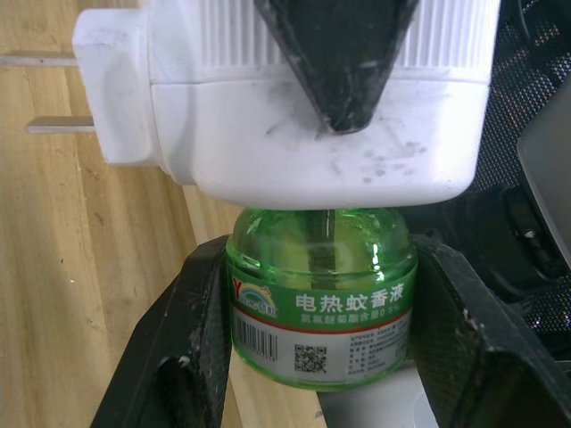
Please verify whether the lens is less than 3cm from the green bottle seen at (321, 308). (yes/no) no
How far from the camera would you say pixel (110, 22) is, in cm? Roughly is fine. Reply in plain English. The z-distance from the camera to pixel (110, 22) is 6cm.
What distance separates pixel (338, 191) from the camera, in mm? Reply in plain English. Pixel (338, 191) lies at roughly 61mm from the camera.
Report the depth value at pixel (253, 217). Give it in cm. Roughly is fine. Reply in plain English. Pixel (253, 217) is at a depth of 7cm.
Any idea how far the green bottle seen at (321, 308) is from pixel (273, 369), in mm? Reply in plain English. The segment joining the green bottle seen at (321, 308) and pixel (273, 369) has a length of 19mm.
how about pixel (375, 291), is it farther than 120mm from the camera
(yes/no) no
